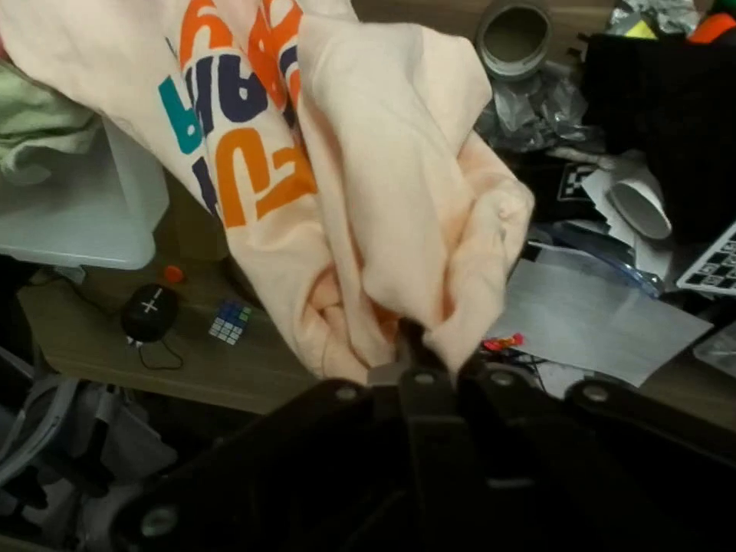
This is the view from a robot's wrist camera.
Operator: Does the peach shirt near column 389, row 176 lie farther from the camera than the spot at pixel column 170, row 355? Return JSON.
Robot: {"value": false}
